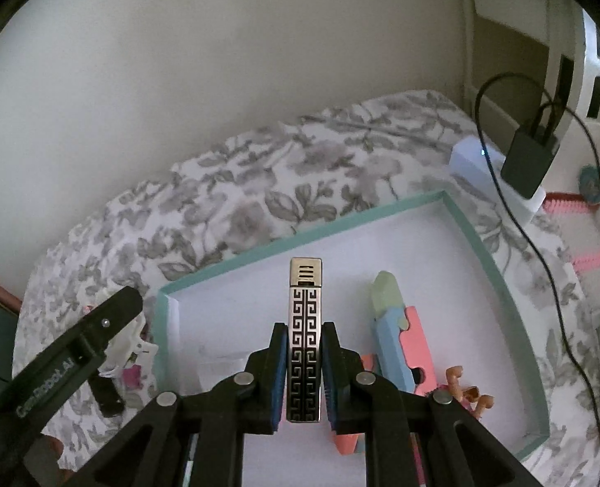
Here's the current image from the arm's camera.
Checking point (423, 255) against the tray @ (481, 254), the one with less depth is the tray @ (481, 254).
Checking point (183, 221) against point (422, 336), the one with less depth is point (422, 336).
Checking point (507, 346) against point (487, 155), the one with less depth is point (507, 346).
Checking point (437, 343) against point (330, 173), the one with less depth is point (437, 343).
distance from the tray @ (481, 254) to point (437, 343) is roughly 8.0 cm
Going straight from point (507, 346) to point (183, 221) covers 38.4 cm.
